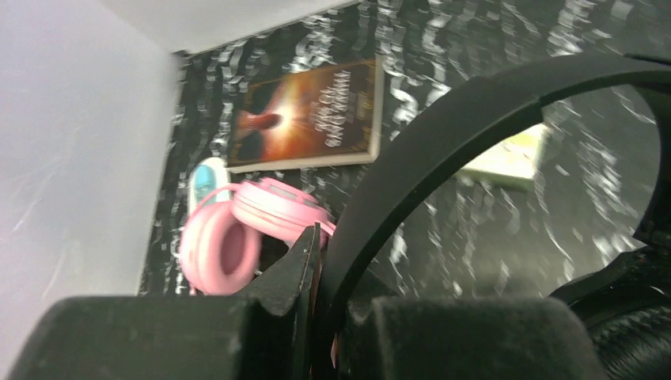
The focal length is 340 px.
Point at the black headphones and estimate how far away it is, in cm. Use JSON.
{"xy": [616, 297], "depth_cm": 11.1}
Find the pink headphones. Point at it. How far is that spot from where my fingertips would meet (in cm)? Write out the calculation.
Where the fingertips would meet: pixel (323, 234), depth ≈ 14.9 cm
Pink headphones: pixel (271, 209), depth ≈ 32.1 cm
Forward = object depth − fingertip depth = 32.1 − 14.9 = 17.2 cm
Right of the fingertips ≈ -5.1 cm
Down from the fingertips ≈ -0.3 cm
Distance = √(forward² + right² + down²) = √(17.2² + (-5.1)² + (-0.3)²) = 17.9 cm
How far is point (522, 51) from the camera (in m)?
0.37
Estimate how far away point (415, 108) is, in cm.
39.8
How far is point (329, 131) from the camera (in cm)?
42.3
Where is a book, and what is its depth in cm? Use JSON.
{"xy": [306, 123], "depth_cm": 44.3}
